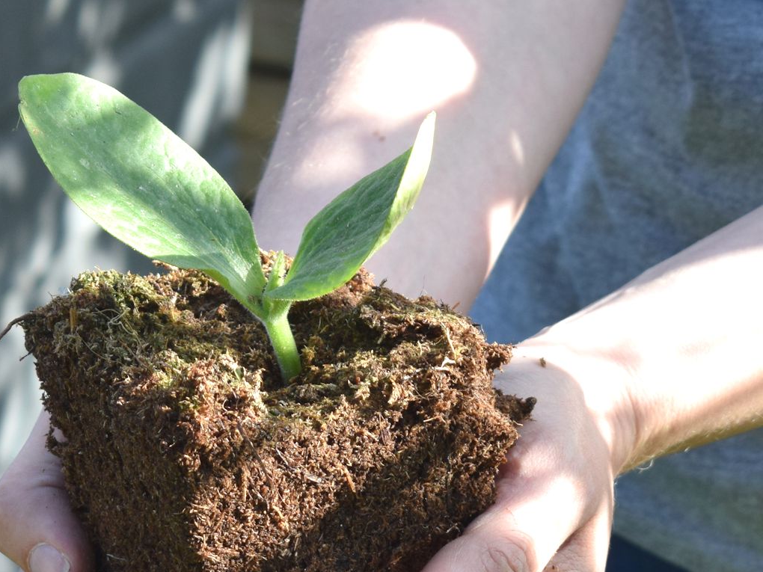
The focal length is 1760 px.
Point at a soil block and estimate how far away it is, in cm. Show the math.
Position in the image: (270, 449)
Endpoints: (53, 416), (491, 486)
Apparent size = √((491 − 53)² + (486 − 416)²) = 444 px
Actual size ≈ 9.3 cm
Distance = focal length × actual size ÷ apparent size = 1760 × 9.3 ÷ 444 = 36.9 cm
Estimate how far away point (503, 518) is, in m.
0.36
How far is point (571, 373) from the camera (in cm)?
38.1
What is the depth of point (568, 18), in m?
0.44
